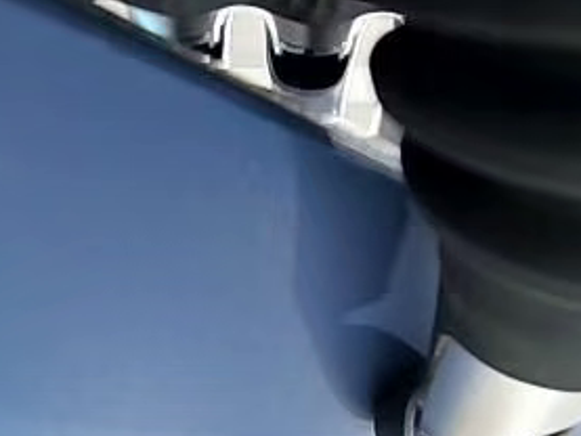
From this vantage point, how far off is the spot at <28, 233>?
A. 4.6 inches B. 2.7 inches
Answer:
B
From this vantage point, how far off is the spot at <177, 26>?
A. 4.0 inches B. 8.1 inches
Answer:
A
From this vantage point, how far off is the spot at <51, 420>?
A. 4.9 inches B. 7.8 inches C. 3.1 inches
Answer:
C
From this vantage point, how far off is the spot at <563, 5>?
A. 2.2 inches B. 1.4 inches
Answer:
A
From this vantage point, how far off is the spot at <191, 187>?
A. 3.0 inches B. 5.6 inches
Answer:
A
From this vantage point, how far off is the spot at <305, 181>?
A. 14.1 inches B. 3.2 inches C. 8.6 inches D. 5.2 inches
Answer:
B
